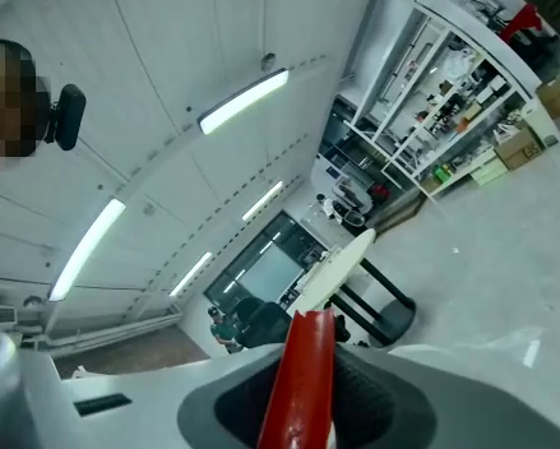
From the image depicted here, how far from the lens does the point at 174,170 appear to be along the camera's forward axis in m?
2.35

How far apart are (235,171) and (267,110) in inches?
46.29

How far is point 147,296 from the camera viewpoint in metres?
3.36

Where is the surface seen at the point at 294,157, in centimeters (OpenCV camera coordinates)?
(32.9, -170.4, 479.2)

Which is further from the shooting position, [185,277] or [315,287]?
[185,277]

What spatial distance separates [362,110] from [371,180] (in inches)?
166.60

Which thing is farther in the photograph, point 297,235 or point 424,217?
point 297,235

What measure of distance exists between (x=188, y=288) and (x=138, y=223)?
3378 mm

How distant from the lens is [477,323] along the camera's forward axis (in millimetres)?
652

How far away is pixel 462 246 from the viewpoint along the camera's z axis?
4.158 feet

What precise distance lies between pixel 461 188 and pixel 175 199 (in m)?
4.13

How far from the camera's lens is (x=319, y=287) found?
1.61 meters

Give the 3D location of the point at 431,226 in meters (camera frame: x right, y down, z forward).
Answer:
(2.054, -0.025, 2.132)

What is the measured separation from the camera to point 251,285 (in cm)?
520.9

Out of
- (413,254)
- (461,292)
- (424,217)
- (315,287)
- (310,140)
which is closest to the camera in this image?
(461,292)

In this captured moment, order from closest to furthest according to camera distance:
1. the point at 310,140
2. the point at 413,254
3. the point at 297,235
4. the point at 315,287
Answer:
1. the point at 315,287
2. the point at 413,254
3. the point at 310,140
4. the point at 297,235

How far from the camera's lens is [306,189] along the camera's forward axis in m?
5.89

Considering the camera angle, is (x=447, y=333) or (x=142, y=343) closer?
(x=447, y=333)

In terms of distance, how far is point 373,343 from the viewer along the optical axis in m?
1.41

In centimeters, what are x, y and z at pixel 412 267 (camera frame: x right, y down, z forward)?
(152.7, 47.0, 185.1)

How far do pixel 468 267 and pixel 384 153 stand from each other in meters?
2.30

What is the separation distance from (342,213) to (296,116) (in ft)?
7.81

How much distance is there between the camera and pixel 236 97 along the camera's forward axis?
1.81m
